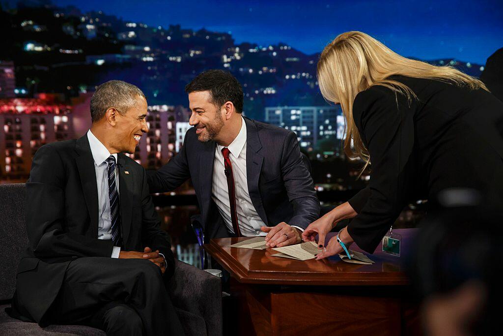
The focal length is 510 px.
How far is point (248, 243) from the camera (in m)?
2.230
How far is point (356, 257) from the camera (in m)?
1.881
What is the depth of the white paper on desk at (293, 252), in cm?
203.5
